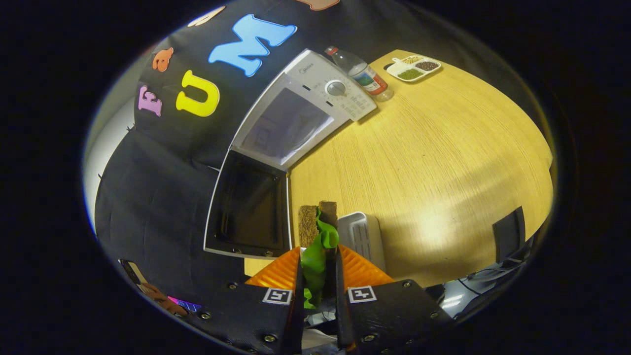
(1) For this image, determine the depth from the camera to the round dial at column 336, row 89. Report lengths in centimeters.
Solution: 28.5cm
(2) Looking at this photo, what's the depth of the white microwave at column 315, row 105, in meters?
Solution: 0.348m
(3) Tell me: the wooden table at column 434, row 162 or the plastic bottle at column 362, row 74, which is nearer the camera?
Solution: The wooden table
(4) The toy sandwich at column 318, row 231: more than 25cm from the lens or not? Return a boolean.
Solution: False
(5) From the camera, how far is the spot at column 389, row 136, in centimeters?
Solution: 31.1cm
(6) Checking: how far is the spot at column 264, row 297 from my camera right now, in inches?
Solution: 2.2in
